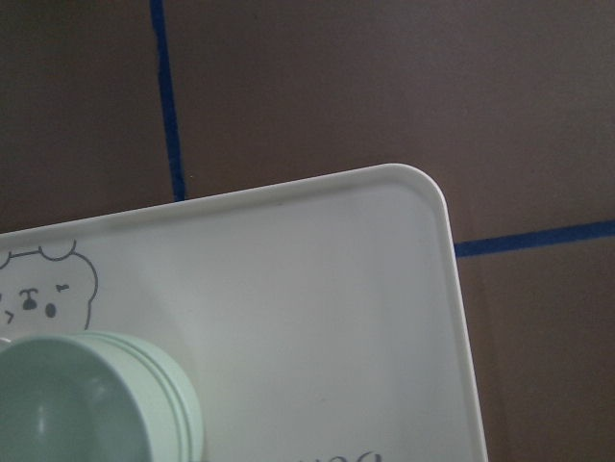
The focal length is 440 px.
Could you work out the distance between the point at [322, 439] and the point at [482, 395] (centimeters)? 10.7 cm
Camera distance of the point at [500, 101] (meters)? 0.292 m
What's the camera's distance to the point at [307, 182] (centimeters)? 30.2 cm
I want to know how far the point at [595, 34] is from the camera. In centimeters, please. 28.6 cm
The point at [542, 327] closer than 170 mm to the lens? No
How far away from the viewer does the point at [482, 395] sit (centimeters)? 28.1 cm
